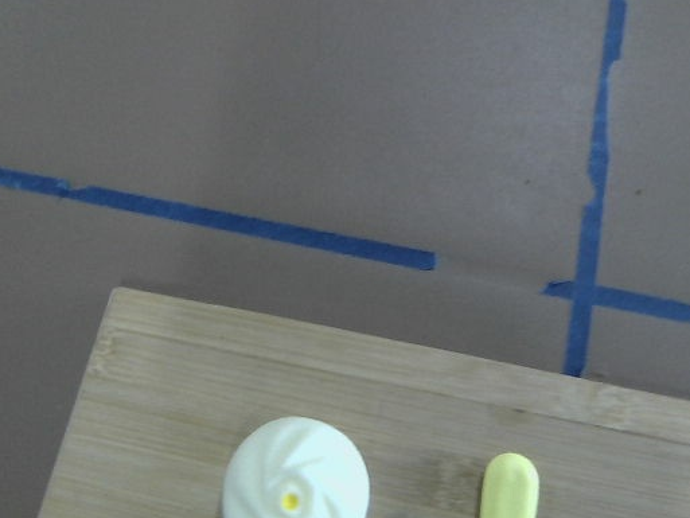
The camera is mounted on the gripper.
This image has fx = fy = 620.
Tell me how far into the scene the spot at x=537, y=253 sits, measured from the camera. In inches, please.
11.8 in

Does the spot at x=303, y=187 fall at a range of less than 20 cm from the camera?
no

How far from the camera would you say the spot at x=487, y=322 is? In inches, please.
11.5 in

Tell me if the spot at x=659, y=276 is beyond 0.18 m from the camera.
yes

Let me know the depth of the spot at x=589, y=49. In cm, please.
32.6 cm

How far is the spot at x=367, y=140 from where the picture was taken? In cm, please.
32.2 cm

